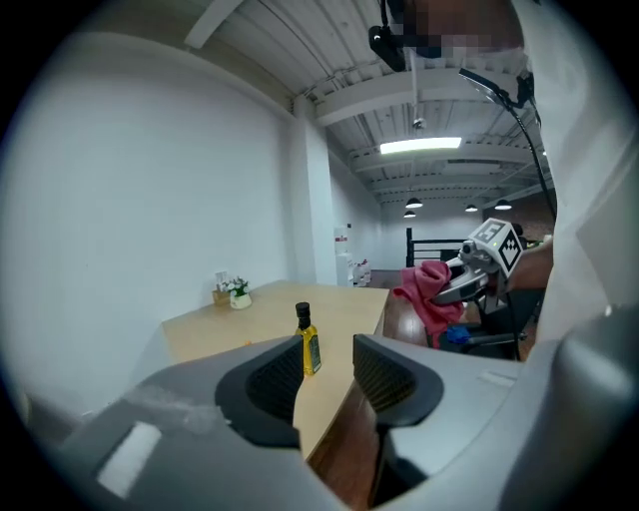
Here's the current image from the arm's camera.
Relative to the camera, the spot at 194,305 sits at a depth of 0.75 m.
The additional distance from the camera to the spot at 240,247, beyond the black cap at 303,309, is 0.72 m.
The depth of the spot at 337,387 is 0.31 m.
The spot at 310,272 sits 1.58 m from the camera.
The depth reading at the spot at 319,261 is 1.62 m.
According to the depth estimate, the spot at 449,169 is 2.66 m from the camera.
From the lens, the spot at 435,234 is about 4.39 m away.
